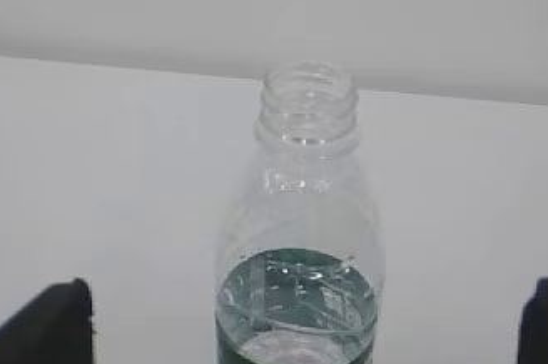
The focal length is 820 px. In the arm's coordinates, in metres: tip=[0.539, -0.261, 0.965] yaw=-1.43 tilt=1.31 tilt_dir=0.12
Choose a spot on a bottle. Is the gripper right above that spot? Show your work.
Bottle: pixel (299, 251)
Where the gripper would land: below the image
Offset right in the image ~ 0.010 m
Offset up in the image ~ 0.098 m
Image right, in the arm's axes = (cos(yaw), sin(yaw)) = (cos(-1.43), sin(-1.43)) = (0.140, -0.990)
Image up, in the arm's axes = (-sin(yaw), cos(yaw)) = (0.990, 0.140)
Move = offset right * image right + offset up * image up = 0.010 * (0.140, -0.990) + 0.098 * (0.990, 0.140) = (0.098, 0.004) m
New position = tip + move = (0.539, -0.261) + (0.098, 0.004) = (0.637, -0.257) m
Length of the move = sqrt(0.098**2 + 0.004**2) = 0.098 m
Lined up (within 0.02 m)? 0.098 >= 0.02, so no
